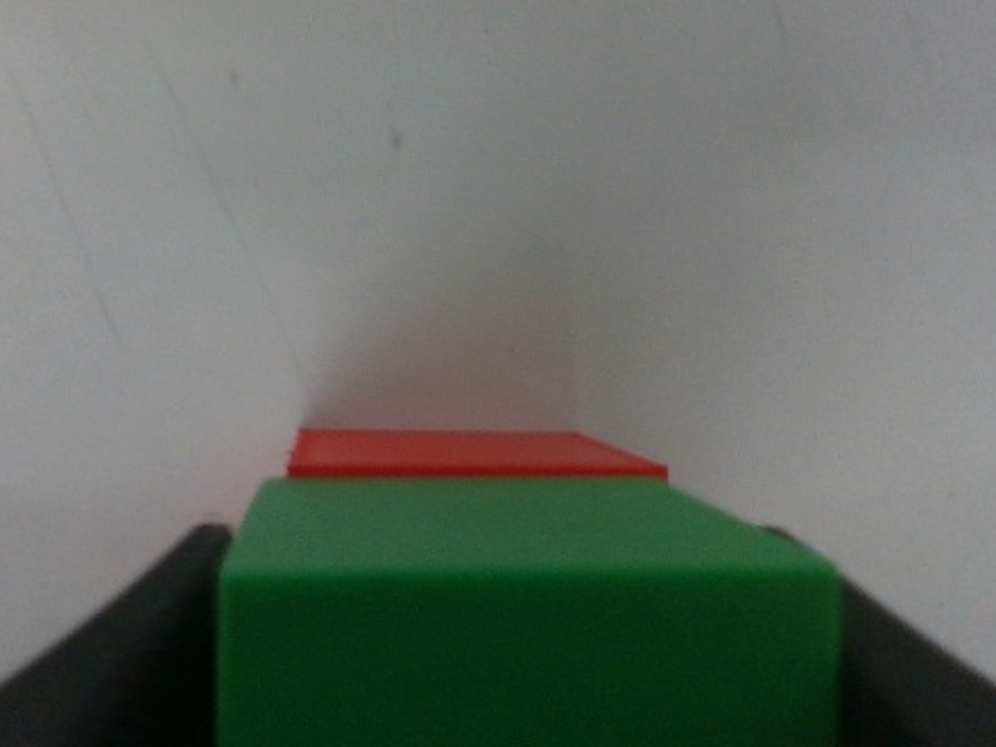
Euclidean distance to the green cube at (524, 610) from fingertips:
3.5 centimeters
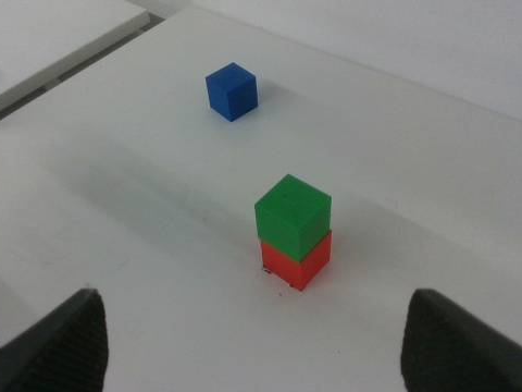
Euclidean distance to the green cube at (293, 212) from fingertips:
31.8 centimeters
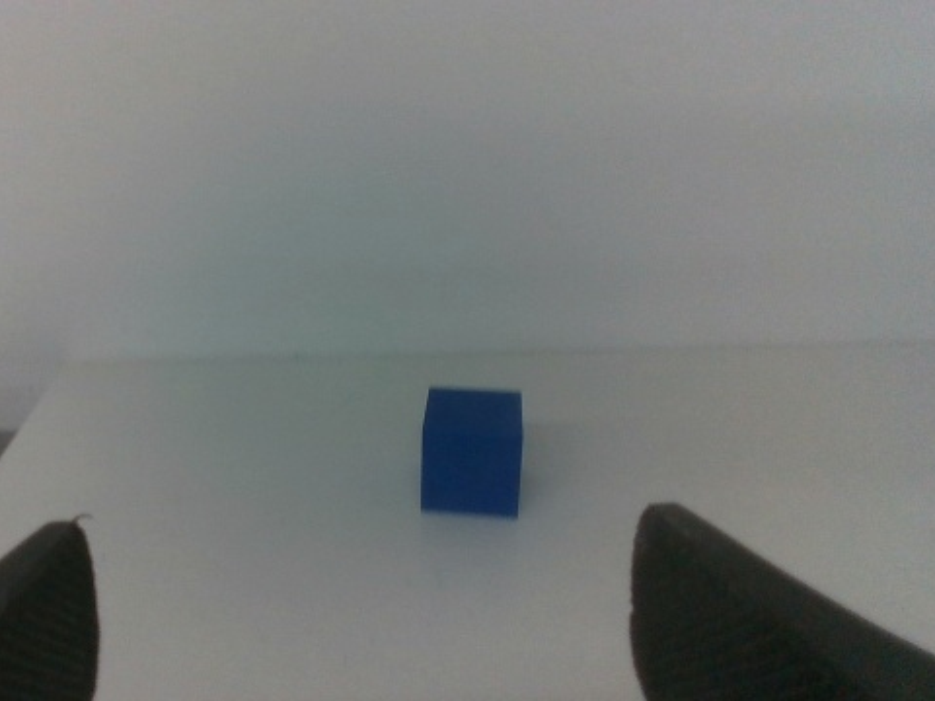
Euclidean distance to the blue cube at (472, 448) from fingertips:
33.5 centimeters
